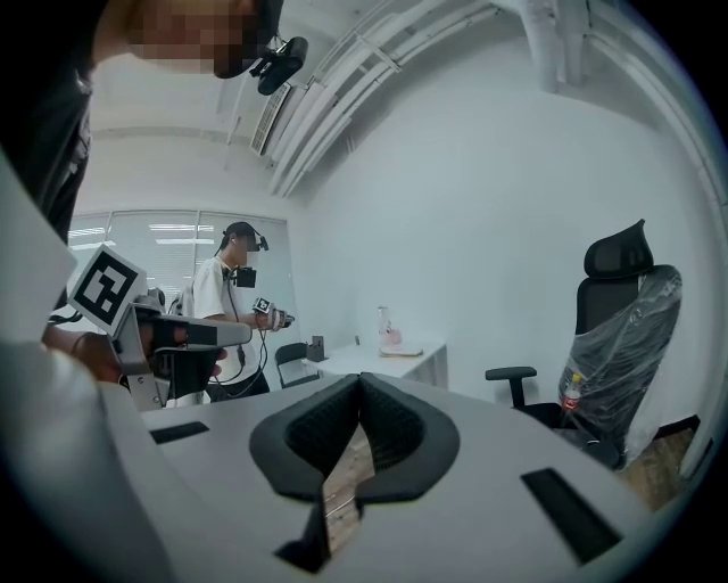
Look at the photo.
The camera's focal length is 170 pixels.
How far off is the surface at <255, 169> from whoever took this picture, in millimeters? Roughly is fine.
1952
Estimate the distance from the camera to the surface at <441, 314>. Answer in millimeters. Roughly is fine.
1010
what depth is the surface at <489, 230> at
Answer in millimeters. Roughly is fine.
771
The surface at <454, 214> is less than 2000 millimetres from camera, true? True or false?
True
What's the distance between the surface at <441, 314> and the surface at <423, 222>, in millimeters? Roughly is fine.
613
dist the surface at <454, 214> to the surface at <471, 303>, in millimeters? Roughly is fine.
534
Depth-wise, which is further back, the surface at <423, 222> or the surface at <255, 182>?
surface at <255, 182>
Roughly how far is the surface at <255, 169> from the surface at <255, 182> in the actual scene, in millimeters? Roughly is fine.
262
